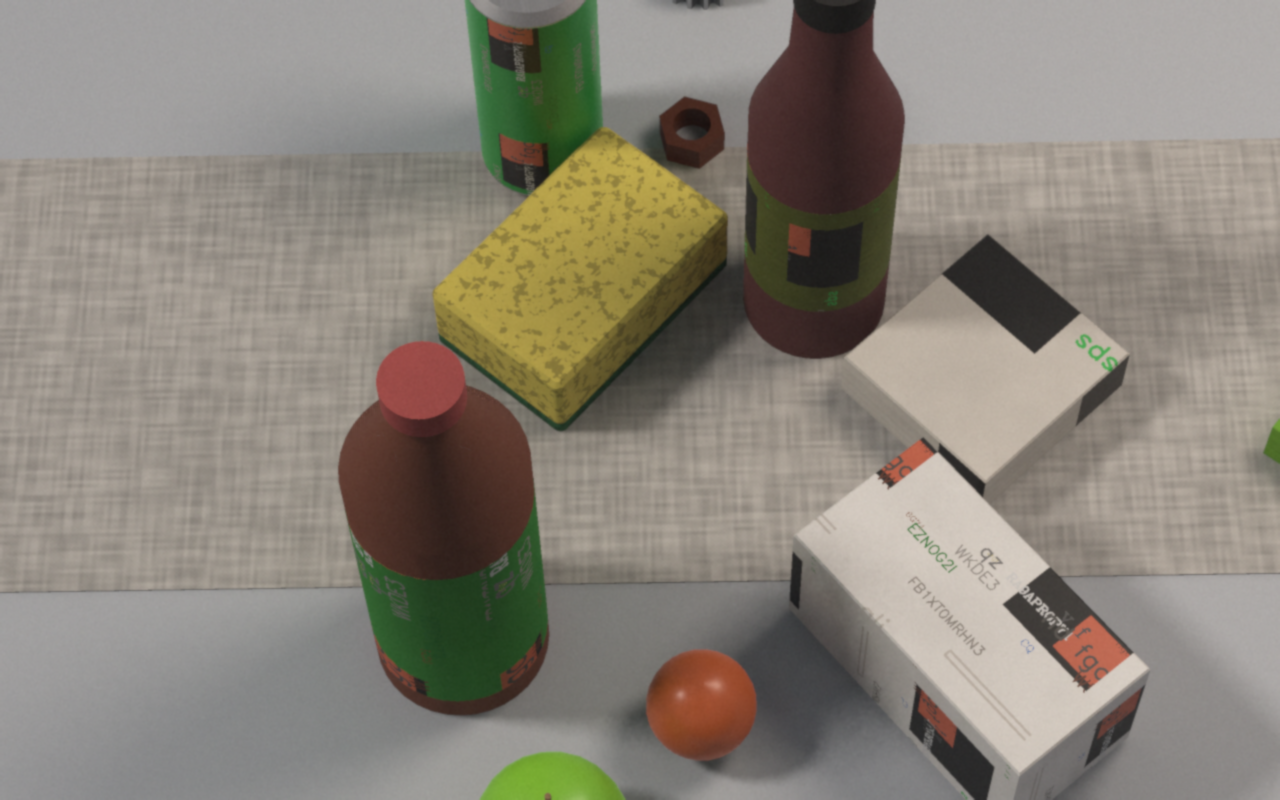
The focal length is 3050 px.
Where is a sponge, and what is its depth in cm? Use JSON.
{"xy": [581, 278], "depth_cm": 124.9}
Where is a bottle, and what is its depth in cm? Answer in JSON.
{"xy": [446, 535], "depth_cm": 106.6}
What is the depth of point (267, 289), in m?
1.295
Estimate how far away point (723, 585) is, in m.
1.228
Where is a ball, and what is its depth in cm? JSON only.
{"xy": [701, 704], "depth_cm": 115.9}
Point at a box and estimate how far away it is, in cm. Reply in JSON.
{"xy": [985, 368], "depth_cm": 123.9}
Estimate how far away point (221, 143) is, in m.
1.331
